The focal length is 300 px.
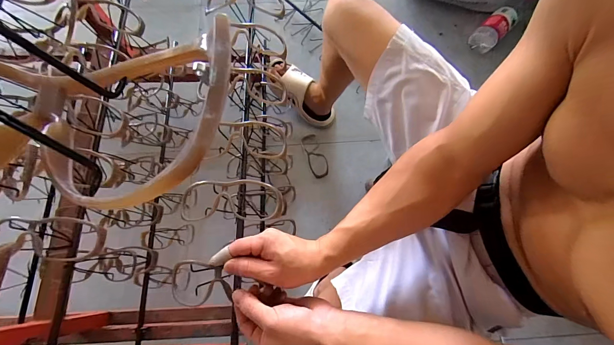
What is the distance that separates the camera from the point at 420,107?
0.502 m

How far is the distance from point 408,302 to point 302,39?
1049 mm

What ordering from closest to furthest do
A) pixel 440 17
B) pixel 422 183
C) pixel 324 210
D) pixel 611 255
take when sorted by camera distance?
pixel 611 255, pixel 422 183, pixel 324 210, pixel 440 17

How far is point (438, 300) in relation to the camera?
43.0 cm

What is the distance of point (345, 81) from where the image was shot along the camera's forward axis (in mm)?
770

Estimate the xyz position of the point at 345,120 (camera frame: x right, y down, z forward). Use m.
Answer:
(0.130, -0.177, 1.021)

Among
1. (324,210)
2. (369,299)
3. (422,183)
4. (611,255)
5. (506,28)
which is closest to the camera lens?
(611,255)

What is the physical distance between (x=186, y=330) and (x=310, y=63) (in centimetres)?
103.0

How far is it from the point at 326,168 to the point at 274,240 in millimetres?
601

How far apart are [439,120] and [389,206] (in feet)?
0.705

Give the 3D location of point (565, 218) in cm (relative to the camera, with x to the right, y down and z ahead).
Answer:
(26.3, 4.7, 30.4)

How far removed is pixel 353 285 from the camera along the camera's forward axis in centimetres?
49.8

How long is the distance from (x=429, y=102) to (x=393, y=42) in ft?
0.373

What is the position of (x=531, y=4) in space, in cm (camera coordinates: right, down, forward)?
(87.2, -65.1, 116.3)

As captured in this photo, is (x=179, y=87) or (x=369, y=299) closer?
(x=369, y=299)

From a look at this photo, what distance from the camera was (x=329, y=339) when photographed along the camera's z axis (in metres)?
0.338

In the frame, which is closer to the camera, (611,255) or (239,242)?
(611,255)

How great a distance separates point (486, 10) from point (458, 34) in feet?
0.454

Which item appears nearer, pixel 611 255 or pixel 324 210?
pixel 611 255

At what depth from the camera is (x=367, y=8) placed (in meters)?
0.512

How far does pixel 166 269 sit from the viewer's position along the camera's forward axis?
30.50 inches

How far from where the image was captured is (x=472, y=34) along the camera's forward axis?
45.17 inches

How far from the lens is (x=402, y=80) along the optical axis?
19.50 inches
